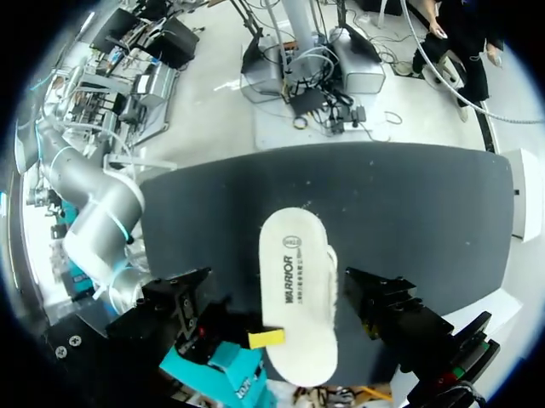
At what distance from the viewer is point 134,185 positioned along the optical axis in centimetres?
22.7

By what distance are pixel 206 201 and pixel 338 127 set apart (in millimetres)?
796

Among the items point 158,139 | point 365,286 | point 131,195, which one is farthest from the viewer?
point 158,139

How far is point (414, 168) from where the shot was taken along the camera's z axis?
26.0 centimetres

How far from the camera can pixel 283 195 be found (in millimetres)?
337

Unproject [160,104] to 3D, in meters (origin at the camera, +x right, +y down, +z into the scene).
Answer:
(-1.169, -1.043, 1.293)

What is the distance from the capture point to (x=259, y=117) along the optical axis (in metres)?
1.016

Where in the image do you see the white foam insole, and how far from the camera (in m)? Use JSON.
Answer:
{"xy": [298, 297], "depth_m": 0.162}

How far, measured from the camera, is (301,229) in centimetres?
16.0

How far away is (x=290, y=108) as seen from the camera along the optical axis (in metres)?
0.951

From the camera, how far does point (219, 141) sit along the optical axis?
3.925 ft

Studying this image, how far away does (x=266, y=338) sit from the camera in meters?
0.155

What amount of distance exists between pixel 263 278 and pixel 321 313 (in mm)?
70

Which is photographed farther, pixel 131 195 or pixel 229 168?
pixel 229 168

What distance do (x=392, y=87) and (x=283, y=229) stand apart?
50.72 inches

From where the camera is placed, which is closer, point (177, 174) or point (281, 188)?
point (281, 188)

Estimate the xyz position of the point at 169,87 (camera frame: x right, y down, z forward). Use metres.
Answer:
(-1.077, -1.215, 1.255)

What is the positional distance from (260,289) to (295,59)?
0.962m
